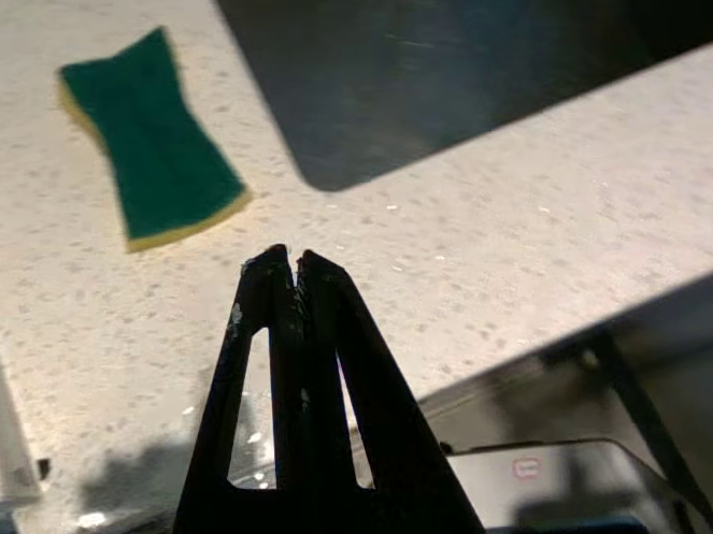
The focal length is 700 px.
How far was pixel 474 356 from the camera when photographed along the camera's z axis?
0.933 ft

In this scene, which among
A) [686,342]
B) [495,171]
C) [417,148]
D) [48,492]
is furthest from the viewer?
[686,342]

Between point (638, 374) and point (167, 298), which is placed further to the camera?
point (638, 374)

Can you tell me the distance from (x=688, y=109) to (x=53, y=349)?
0.941 ft

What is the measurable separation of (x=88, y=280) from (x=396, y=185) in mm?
134

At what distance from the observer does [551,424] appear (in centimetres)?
105.6

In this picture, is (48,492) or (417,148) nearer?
(48,492)

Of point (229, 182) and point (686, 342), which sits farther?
point (686, 342)

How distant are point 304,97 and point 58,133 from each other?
0.206 m

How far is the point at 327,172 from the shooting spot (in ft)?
1.475

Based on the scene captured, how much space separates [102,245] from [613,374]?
93.3cm

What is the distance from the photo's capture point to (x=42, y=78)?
0.999 feet

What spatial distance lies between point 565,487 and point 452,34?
1.833 ft

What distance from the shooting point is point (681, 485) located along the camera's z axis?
0.993m

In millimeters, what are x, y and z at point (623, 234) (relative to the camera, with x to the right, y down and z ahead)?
(107, -13, 309)

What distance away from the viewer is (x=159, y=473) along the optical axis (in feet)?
0.839

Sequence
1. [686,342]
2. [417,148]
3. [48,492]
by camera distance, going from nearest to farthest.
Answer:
1. [48,492]
2. [417,148]
3. [686,342]

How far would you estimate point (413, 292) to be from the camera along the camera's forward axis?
290mm

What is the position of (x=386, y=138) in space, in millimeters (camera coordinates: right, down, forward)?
(17, -82, 465)

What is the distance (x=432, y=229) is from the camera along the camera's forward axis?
30.0cm

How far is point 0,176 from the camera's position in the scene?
28.5cm

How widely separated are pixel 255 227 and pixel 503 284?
0.103 metres

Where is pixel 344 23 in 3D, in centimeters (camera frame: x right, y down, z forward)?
(-1.0, -16.9, 50.0)
